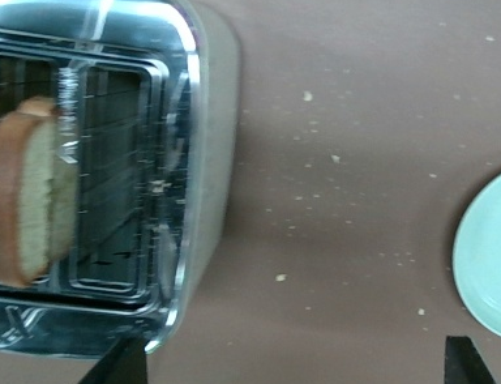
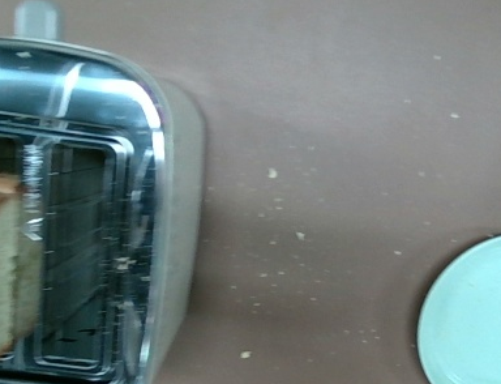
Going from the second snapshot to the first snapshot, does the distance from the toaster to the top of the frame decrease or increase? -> decrease
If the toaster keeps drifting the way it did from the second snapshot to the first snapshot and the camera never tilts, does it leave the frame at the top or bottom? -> top
